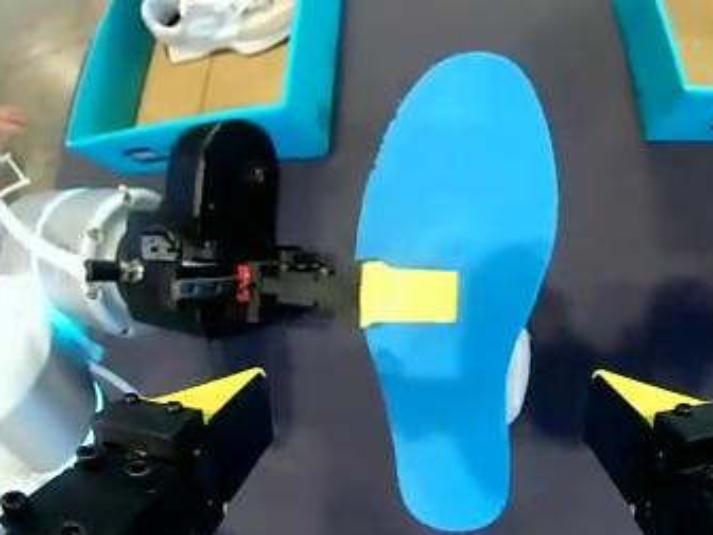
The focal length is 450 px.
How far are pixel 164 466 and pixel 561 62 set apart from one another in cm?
59.8

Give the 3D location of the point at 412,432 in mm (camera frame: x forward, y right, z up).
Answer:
(208, 25, -81)

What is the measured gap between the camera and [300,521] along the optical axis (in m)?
0.534

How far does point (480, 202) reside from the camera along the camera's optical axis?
7.29 inches

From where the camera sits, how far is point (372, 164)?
54.8cm

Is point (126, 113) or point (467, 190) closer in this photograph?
point (467, 190)

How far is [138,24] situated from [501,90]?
0.708m

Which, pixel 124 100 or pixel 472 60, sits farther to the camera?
pixel 124 100

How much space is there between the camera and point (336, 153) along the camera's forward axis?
563 mm

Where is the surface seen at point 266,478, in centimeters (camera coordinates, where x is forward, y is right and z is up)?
(55.2, -13.0, -28.6)

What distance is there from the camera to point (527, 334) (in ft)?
1.547

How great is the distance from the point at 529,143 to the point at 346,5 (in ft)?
1.751

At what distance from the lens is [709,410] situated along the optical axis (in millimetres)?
65

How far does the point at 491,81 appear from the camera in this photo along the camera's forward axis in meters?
0.185

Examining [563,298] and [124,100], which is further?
[124,100]

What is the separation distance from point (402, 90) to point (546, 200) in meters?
0.423

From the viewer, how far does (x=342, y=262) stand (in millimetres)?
547
